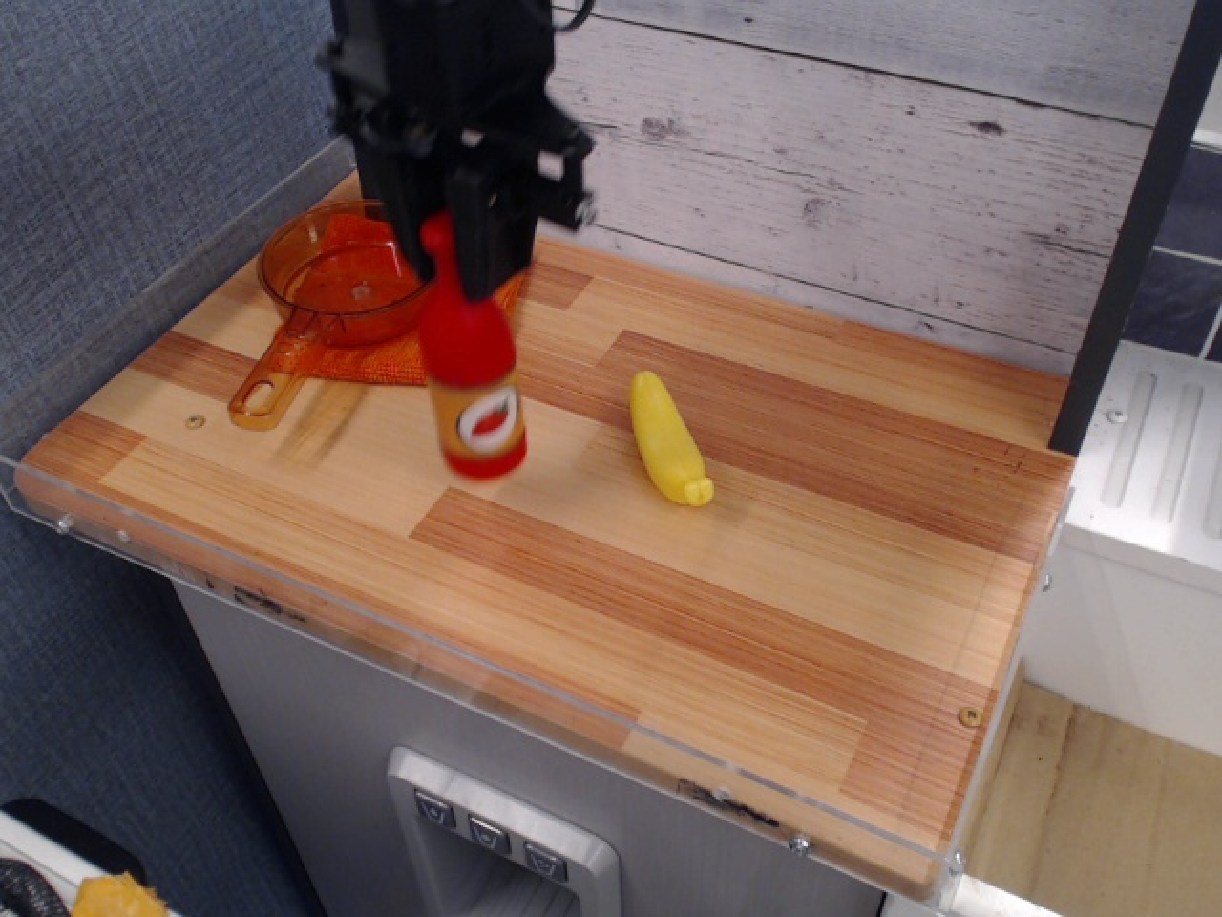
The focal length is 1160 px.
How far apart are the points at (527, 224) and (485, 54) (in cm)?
5.9
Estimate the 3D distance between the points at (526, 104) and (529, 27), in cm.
2.3
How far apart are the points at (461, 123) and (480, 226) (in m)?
0.031
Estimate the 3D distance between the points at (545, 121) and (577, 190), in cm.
2.1
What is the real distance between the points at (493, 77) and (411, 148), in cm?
3.8
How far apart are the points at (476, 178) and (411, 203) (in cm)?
4.0
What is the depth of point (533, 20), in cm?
33.5
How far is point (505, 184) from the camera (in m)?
0.340
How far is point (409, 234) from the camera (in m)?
0.371
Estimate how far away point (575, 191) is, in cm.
33.0
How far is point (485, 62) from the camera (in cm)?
32.6
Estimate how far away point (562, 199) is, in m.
0.330
